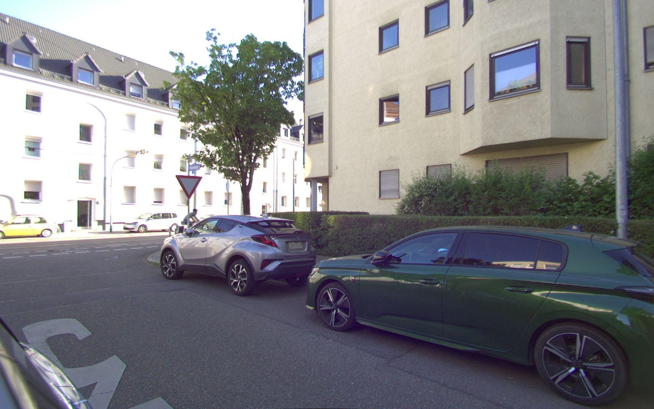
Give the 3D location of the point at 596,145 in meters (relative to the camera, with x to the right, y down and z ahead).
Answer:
(6.87, -1.40, 8.51)

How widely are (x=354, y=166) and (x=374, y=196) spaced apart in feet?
5.07

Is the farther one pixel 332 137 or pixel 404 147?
pixel 332 137

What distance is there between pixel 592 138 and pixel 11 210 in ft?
103

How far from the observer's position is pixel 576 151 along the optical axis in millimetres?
8806

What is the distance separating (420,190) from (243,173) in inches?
400

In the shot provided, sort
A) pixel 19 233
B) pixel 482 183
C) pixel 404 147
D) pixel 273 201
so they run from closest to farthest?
pixel 482 183 < pixel 404 147 < pixel 19 233 < pixel 273 201

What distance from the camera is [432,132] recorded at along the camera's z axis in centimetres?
1146

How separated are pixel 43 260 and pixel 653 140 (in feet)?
56.1

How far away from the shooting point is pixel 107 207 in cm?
2764

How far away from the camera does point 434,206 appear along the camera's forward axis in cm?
950

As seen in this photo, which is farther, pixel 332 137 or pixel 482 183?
pixel 332 137

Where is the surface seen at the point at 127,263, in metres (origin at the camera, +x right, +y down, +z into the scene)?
(-6.09, 1.83, 10.65)

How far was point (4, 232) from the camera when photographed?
790 inches

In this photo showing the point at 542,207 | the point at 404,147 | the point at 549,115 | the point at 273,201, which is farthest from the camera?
the point at 273,201

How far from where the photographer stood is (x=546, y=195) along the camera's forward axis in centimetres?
760

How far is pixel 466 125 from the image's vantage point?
34.0 ft

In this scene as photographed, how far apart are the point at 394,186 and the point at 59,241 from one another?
19882 millimetres

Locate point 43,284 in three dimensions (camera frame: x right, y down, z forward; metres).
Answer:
(-5.89, 1.66, 7.19)

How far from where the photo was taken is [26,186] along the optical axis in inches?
940

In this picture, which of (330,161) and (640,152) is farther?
(330,161)

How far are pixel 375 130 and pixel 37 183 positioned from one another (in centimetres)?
2512

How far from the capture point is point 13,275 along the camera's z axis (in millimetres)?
8186
